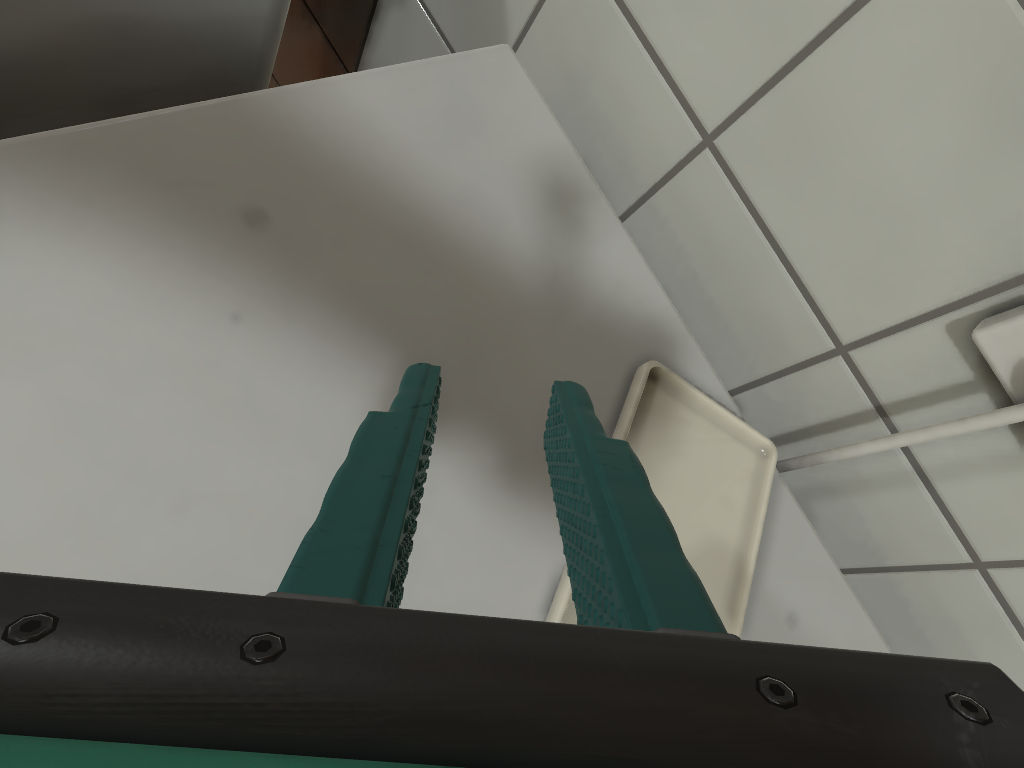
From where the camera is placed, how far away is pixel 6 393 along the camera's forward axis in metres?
0.21

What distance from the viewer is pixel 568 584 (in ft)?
0.90

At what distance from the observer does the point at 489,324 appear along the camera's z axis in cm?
31.0

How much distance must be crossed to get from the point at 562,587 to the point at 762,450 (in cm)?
15.9

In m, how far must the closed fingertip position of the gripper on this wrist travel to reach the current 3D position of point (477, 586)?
0.10

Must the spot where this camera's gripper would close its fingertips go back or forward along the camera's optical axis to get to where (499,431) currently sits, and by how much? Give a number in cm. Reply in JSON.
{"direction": "forward", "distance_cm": 8.6}

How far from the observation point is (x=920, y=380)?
0.34m

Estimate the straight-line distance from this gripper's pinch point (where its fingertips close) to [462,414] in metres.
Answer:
0.08

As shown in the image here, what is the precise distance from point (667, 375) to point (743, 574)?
112mm

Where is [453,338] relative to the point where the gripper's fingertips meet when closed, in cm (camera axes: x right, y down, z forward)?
(-2.2, -2.9, 9.1)

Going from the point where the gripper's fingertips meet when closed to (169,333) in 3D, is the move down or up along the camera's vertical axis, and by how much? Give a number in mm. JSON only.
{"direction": "up", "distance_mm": 27}

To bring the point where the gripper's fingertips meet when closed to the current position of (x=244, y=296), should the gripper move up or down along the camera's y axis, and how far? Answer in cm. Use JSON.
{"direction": "up", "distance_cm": 4.5}

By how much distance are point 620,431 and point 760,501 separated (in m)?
0.10

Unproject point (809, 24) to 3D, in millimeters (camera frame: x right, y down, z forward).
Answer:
(148, -179, 305)

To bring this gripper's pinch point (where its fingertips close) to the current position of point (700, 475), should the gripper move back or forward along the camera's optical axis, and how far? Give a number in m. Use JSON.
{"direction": "forward", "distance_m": 0.127}

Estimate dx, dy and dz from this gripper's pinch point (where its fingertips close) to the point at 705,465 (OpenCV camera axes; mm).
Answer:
(113, 38, 131)

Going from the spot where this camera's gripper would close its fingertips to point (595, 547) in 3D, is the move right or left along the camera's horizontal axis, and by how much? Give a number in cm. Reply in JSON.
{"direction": "right", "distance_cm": 2.3}

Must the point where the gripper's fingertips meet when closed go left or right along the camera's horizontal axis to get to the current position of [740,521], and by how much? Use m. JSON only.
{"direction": "right", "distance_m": 0.132}

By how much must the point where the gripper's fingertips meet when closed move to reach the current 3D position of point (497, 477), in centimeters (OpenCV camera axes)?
(-0.1, 3.6, 7.9)

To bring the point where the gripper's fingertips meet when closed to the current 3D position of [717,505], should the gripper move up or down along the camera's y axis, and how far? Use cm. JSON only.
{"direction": "down", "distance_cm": 5.9}
